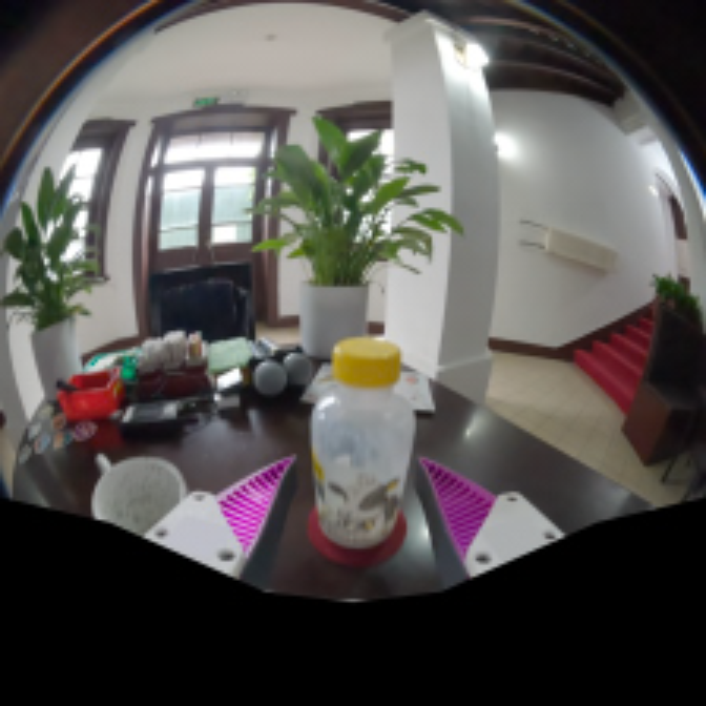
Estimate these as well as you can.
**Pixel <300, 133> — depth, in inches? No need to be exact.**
approximately 111 inches

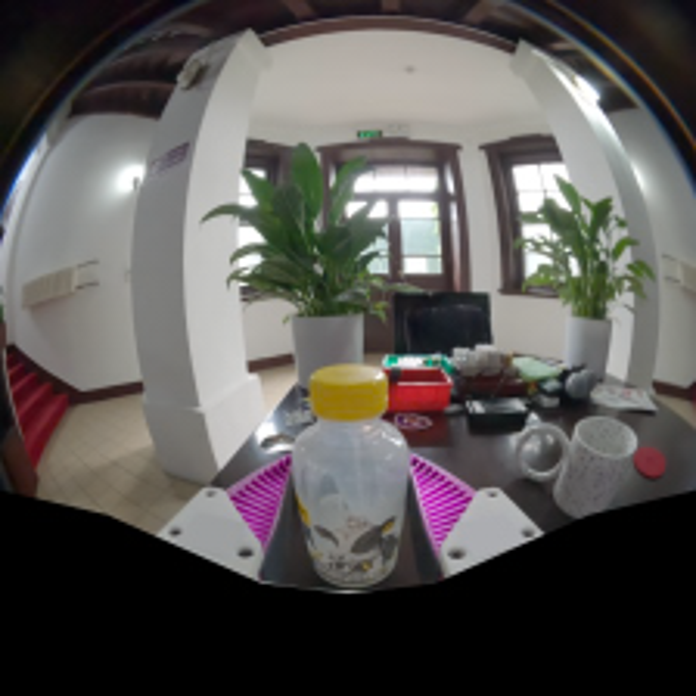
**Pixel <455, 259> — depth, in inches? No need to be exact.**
approximately 135 inches

